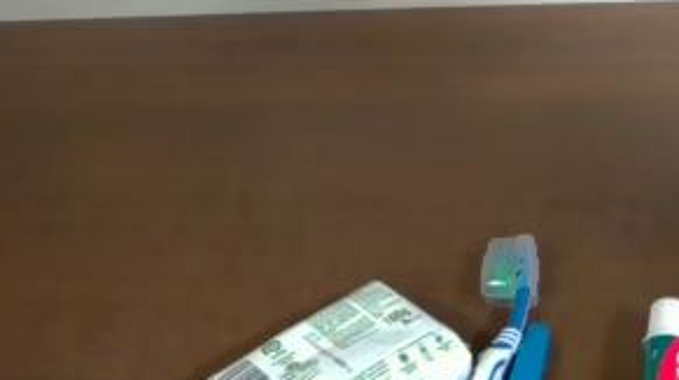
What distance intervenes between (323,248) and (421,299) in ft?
0.197

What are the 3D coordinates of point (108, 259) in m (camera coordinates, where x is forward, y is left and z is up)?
(0.386, 0.117, -0.035)

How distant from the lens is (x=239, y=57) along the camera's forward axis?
0.566m

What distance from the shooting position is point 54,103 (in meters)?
0.528

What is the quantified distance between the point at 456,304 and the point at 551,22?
0.311m

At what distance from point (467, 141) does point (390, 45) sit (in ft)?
0.463

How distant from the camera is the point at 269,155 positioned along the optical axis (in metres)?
0.454

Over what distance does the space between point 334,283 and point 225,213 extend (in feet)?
0.270

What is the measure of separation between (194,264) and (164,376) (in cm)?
6.8

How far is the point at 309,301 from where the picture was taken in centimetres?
35.3

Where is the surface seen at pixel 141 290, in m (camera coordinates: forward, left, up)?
(0.367, 0.095, -0.047)

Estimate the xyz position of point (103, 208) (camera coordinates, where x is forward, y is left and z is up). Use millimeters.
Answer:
(422, 131, -10)

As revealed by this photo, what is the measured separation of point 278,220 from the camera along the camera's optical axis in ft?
1.322

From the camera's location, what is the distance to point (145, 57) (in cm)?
57.9

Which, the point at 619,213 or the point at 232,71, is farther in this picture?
the point at 232,71

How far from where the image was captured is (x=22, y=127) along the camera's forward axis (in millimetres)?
504

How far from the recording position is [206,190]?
430 millimetres

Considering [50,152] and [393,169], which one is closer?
[393,169]

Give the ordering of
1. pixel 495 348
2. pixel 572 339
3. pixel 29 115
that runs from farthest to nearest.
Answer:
pixel 29 115 → pixel 572 339 → pixel 495 348

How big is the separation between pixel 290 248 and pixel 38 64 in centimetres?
32.1

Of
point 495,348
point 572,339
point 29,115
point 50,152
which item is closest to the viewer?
point 495,348

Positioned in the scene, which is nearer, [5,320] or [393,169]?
[5,320]

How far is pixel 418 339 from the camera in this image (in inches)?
11.39
